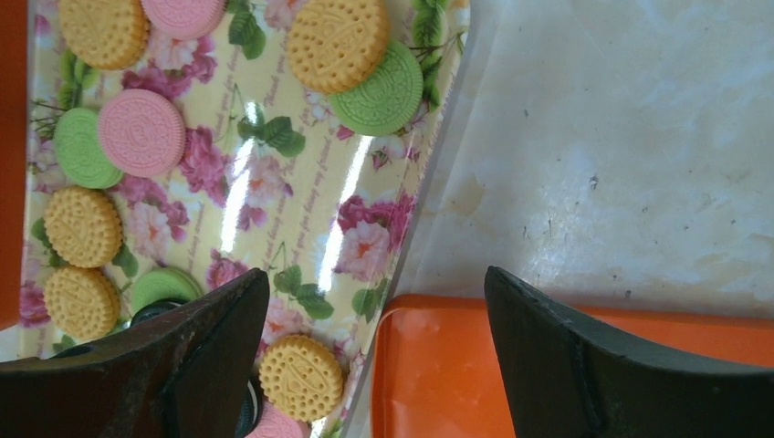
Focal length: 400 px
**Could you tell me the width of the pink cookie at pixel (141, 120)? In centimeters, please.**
4.6 centimeters.

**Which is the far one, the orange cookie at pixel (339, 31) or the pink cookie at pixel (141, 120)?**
The pink cookie.

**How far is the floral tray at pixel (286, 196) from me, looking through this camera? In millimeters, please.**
206 millimeters.

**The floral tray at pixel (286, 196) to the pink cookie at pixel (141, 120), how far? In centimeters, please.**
8.4 centimeters.

